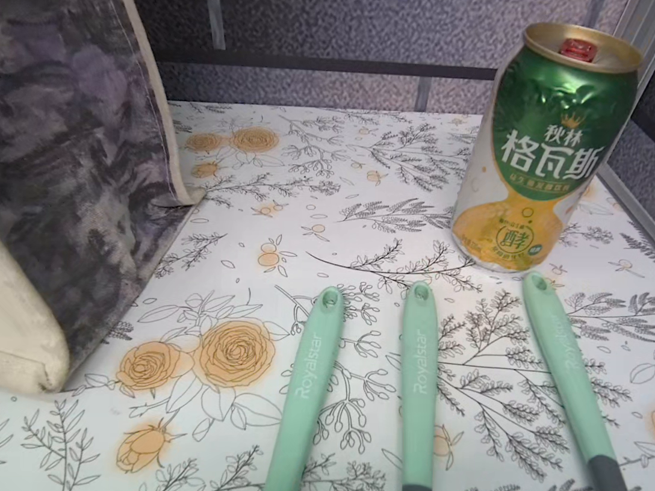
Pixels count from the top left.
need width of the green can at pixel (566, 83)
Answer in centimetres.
6.0
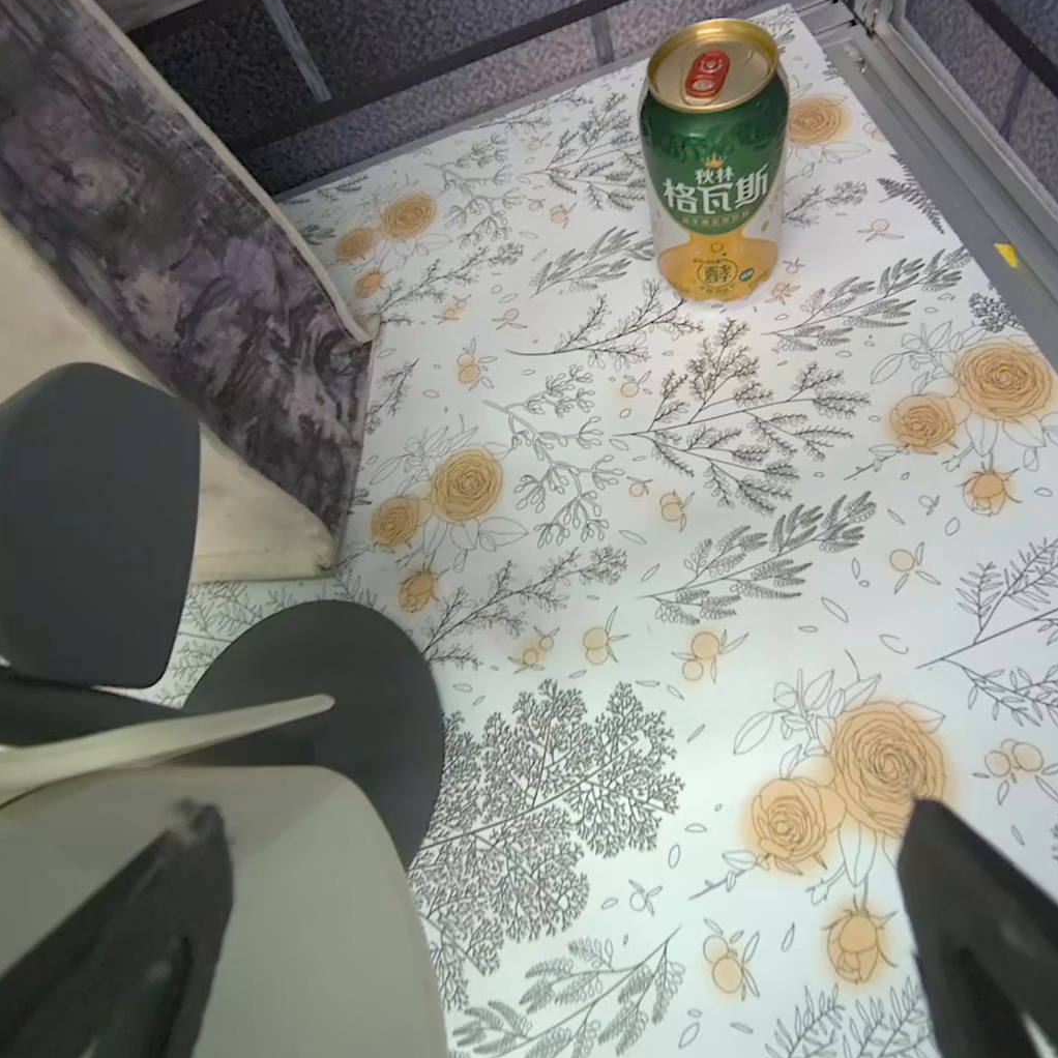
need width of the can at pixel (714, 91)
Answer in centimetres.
6.0
